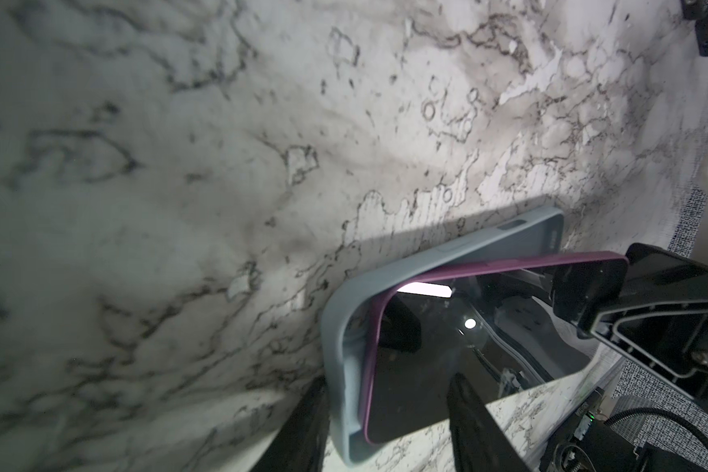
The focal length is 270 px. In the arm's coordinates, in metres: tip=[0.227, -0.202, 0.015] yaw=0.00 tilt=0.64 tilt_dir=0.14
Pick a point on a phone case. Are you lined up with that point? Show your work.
Phone case: at (340, 335)
Spot straight below the gripper: (365, 369)
Error right in the picture ≈ -0.011 m
Error up in the picture ≈ 0.024 m
Picture right, in the arm's axes = (cos(yaw), sin(yaw)) = (cos(0.00), sin(0.00)) = (1.000, 0.000)
Picture up, in the arm's axes = (-sin(yaw), cos(yaw)) = (0.000, 1.000)
Move = error right · picture right + error up · picture up = -0.011 · (1.000, 0.000) + 0.024 · (0.000, 1.000) = (-0.011, 0.024) m
Target = tip + move = (0.227, -0.202) + (-0.011, 0.024) = (0.216, -0.178) m
Length of the move = √((-0.011)² + 0.024²) = 0.026 m
Lined up (within 0.02 m)? 0.026 ≥ 0.02, so no
